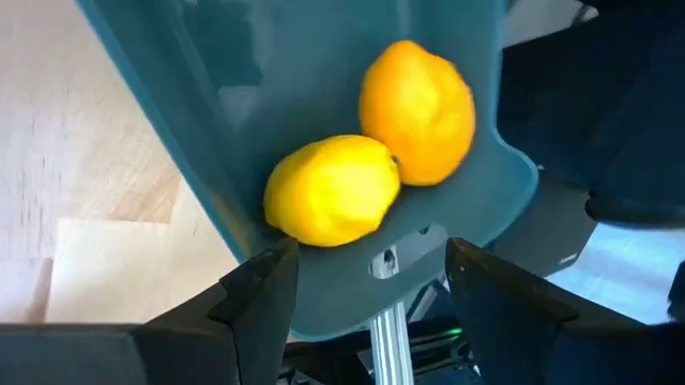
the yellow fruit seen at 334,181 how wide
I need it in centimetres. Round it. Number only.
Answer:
6
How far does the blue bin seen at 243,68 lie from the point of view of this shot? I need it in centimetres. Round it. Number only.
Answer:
15
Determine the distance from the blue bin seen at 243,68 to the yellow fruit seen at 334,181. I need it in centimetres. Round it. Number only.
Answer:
7
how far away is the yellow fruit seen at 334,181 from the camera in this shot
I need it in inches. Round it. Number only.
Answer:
6
